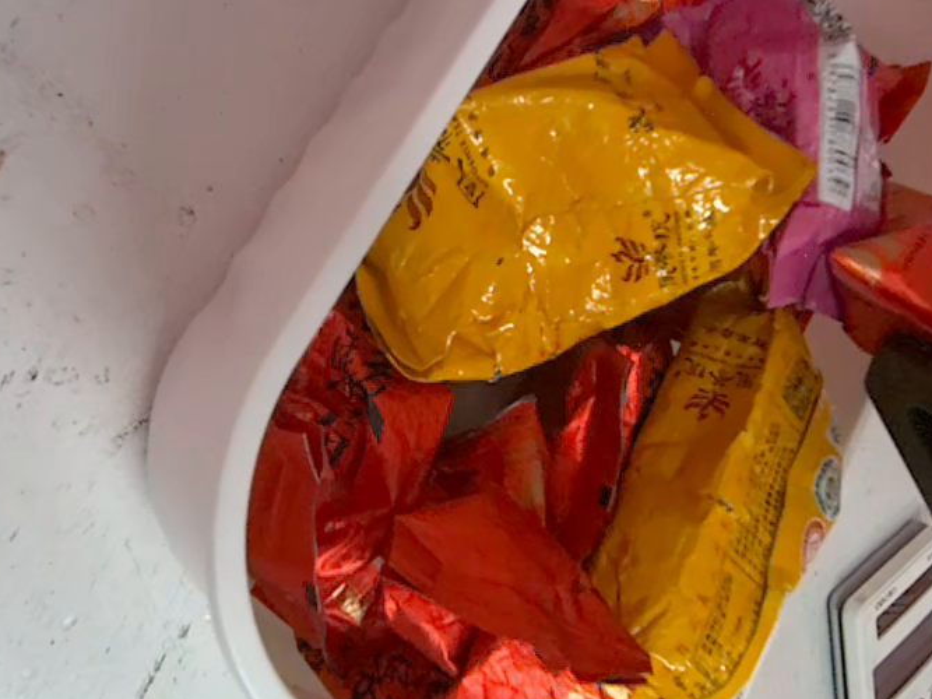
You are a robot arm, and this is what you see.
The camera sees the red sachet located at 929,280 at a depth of 21.4 cm.
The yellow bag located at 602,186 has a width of 5.5 cm.
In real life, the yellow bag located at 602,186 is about 8.8 cm long.
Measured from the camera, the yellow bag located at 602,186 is 19.4 cm away.
